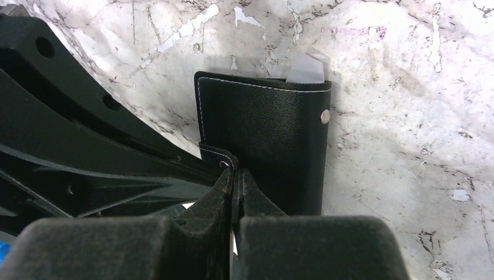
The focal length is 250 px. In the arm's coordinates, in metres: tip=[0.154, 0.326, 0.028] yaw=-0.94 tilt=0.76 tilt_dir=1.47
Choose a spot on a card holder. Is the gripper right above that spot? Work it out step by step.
Card holder: at (262, 140)
Where the gripper would land: (255, 160)
Error right in the picture ≈ 0.014 m
Error up in the picture ≈ 0.023 m
Picture right, in the arm's axes = (cos(yaw), sin(yaw)) = (cos(-0.94), sin(-0.94)) = (0.590, -0.808)
Picture up, in the arm's axes = (-sin(yaw), cos(yaw)) = (0.808, 0.590)
Move = error right × picture right + error up × picture up = 0.014 × (0.590, -0.808) + 0.023 × (0.808, 0.590) = (0.027, 0.002) m
Goal = tip + move = (0.154, 0.326) + (0.027, 0.002) = (0.181, 0.328) m
Length of the move = √(0.027² + 0.002²) = 0.027 m
Lined up (within 0.02 m)? 0.027 ≥ 0.02, so no
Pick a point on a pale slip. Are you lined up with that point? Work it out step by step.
Pale slip: at (305, 67)
Where the gripper would land: (255, 160)
Error right in the picture ≈ 0.030 m
Error up in the picture ≈ 0.060 m
Picture right, in the arm's axes = (cos(yaw), sin(yaw)) = (cos(-0.94), sin(-0.94)) = (0.590, -0.808)
Picture up, in the arm's axes = (-sin(yaw), cos(yaw)) = (0.808, 0.590)
Move = error right × picture right + error up × picture up = 0.030 × (0.590, -0.808) + 0.060 × (0.808, 0.590) = (0.066, 0.011) m
Goal = tip + move = (0.154, 0.326) + (0.066, 0.011) = (0.220, 0.337) m
Length of the move = √(0.066² + 0.011²) = 0.067 m
Lined up (within 0.02 m)? 0.067 ≥ 0.02, so no
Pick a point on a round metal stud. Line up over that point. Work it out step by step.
Round metal stud: at (324, 116)
Where the gripper would land: (255, 160)
Error right in the picture ≈ 0.044 m
Error up in the picture ≈ 0.040 m
Picture right, in the arm's axes = (cos(yaw), sin(yaw)) = (cos(-0.94), sin(-0.94)) = (0.590, -0.808)
Picture up, in the arm's axes = (-sin(yaw), cos(yaw)) = (0.808, 0.590)
Move = error right × picture right + error up × picture up = 0.044 × (0.590, -0.808) + 0.040 × (0.808, 0.590) = (0.058, -0.012) m
Goal = tip + move = (0.154, 0.326) + (0.058, -0.012) = (0.212, 0.314) m
Length of the move = √(0.058² + (-0.012)²) = 0.059 m
Already lined up (within 0.02 m)? 0.059 ≥ 0.02, so no
